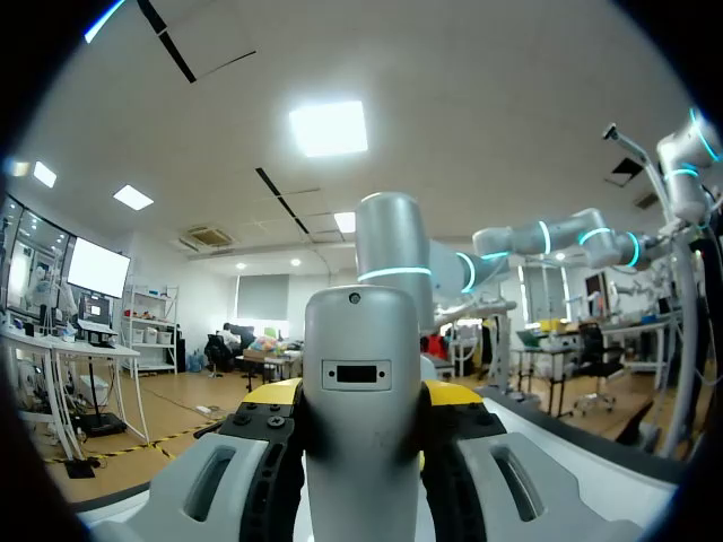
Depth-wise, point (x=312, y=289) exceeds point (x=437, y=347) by 129 cm.
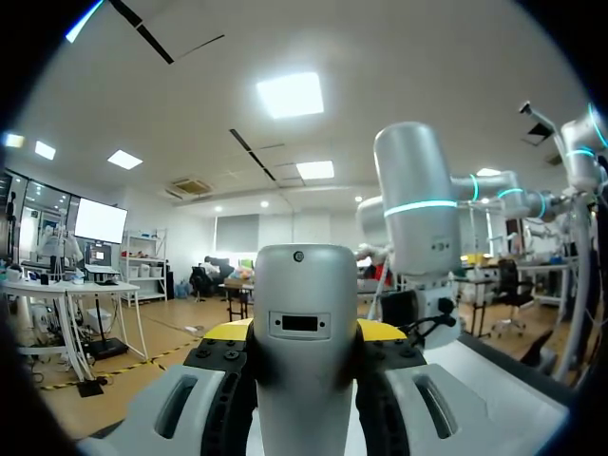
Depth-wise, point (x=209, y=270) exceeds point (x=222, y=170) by 199 cm.
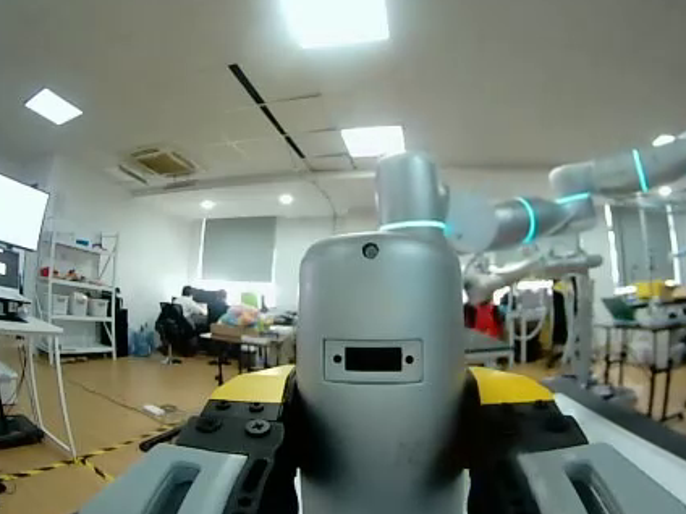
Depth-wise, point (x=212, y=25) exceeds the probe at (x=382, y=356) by 166 cm.
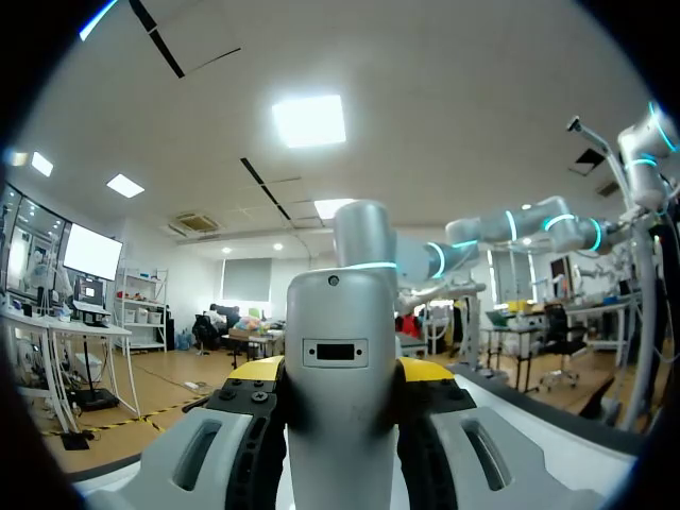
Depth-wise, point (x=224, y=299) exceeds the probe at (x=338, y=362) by 525 cm.
